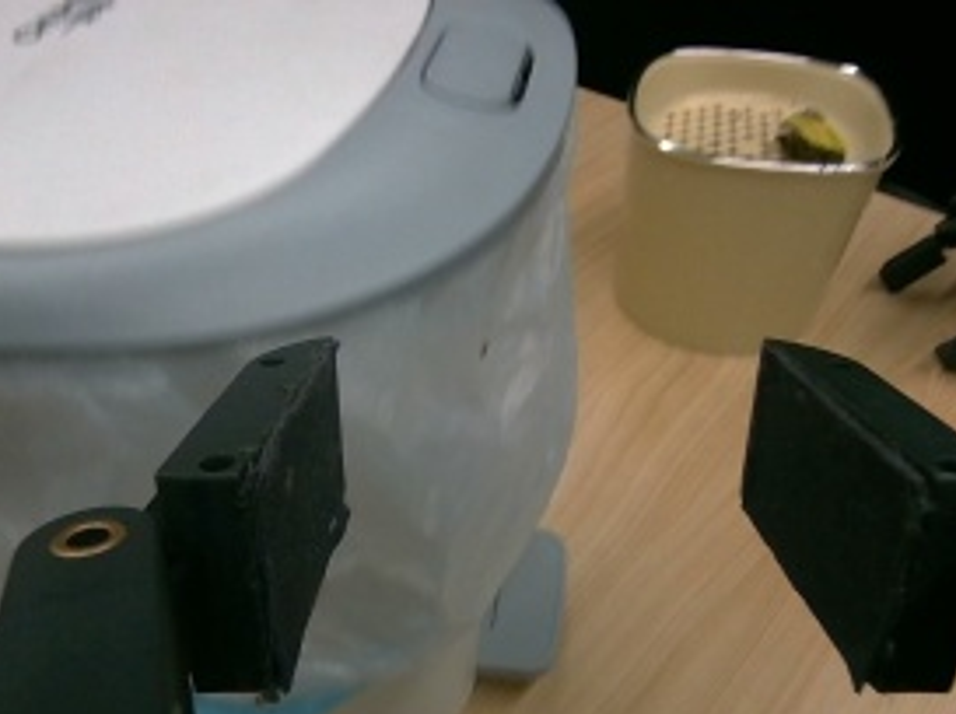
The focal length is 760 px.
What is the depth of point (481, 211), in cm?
13.5
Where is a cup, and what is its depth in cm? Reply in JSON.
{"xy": [744, 211], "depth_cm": 39.6}
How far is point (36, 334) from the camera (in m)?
0.120
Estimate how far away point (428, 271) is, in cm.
13.1
